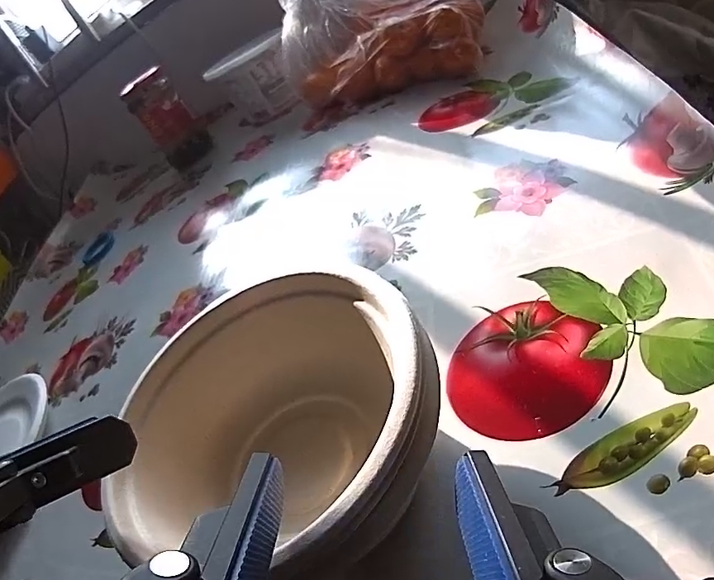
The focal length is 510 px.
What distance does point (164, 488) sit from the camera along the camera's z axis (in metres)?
0.173

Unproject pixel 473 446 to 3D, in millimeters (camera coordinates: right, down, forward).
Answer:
(44, 58, 182)

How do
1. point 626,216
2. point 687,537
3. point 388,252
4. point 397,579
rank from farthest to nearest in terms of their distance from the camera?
point 388,252 > point 626,216 > point 397,579 > point 687,537

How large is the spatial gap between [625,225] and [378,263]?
13.7cm

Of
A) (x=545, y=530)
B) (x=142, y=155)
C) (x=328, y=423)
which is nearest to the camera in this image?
(x=545, y=530)

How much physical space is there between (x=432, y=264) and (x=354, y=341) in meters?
0.091

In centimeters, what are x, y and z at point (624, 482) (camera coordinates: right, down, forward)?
(8.9, 6.2, 14.3)

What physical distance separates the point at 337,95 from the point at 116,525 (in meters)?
0.445

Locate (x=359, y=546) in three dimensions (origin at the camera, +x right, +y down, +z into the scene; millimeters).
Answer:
(0, 68, 123)

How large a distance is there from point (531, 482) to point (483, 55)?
41.7 cm

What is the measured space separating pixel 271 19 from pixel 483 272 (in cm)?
59.8

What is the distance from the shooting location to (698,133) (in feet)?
0.725

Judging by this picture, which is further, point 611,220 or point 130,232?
point 130,232

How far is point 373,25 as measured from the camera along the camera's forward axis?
17.94 inches

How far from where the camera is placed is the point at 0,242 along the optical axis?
753 millimetres

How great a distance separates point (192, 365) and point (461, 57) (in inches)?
13.91

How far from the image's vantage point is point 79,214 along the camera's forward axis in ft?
2.418

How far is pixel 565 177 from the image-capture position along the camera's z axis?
0.871 feet

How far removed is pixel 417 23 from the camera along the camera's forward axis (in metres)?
0.424

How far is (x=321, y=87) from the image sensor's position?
0.500 m

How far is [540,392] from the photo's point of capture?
18.4 cm

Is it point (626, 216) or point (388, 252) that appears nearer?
point (626, 216)

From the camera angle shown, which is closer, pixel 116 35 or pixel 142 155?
pixel 116 35
